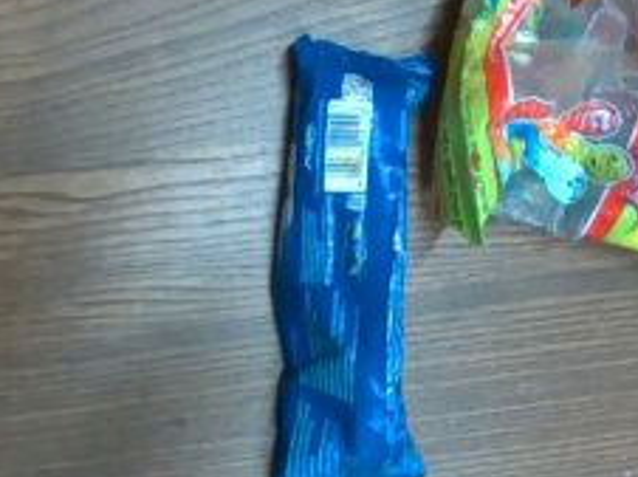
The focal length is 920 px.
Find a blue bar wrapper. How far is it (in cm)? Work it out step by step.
Position in the image: (345, 453)
Endpoints: (275, 273), (402, 275)
Span in pixels = sqrt((402 - 275)**2 + (275 - 273)**2) = 127 px
Real span ~ 5.3 cm
Distance = focal length * real span / span in pixels = 920 * 5.3 / 127 = 38.4 cm
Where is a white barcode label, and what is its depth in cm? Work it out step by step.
Position in the image: (351, 111)
Endpoints: (344, 193), (349, 100)
Span in pixels = sqrt((349 - 344)**2 + (193 - 100)**2) = 93 px
Real span ~ 3.7 cm
Distance = focal length * real span / span in pixels = 920 * 3.7 / 93 = 36.6 cm
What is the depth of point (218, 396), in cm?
38.3
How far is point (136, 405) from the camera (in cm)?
38.0
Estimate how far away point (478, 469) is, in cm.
38.7
